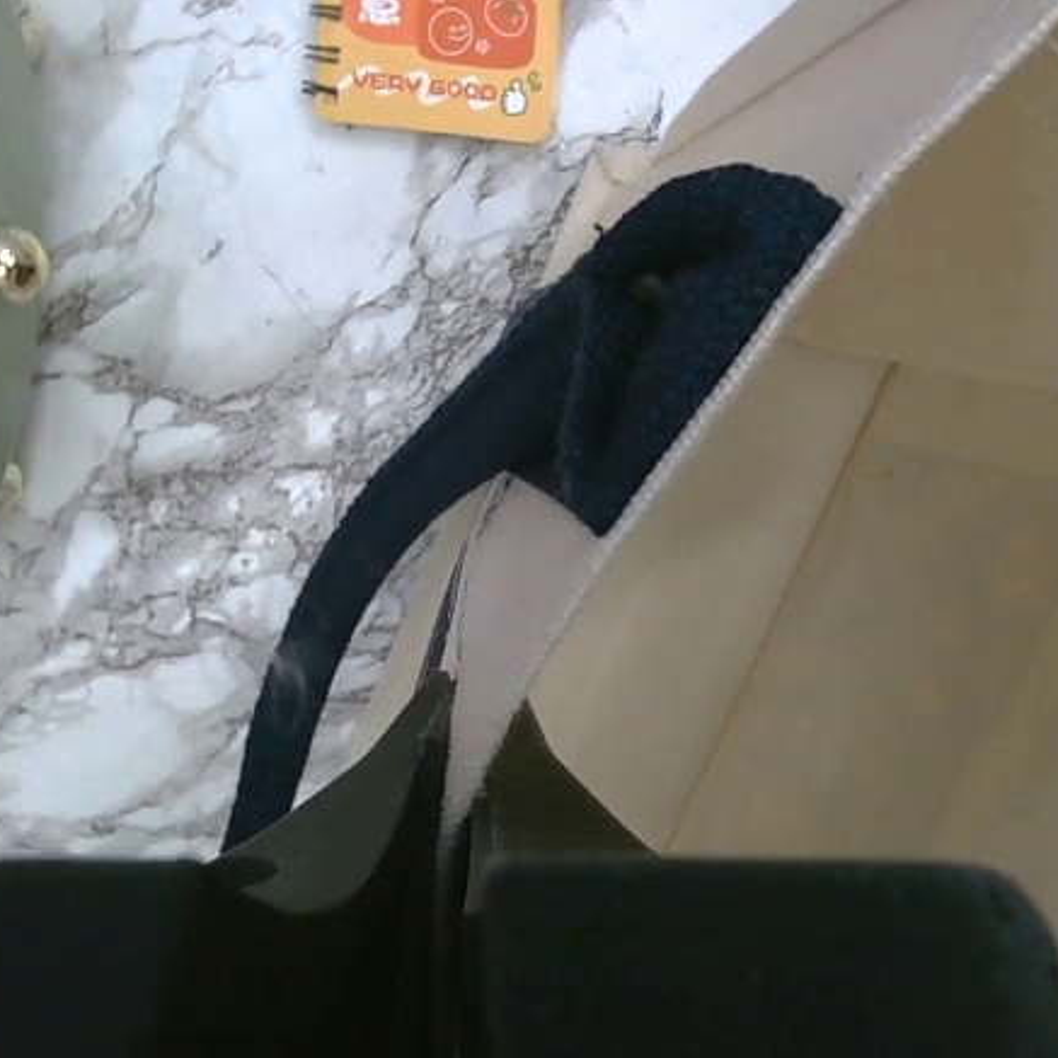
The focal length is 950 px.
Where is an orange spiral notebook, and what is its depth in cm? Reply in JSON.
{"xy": [453, 56], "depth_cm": 31.3}
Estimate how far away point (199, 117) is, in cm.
32.7
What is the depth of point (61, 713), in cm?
37.1
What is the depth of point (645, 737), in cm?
36.8
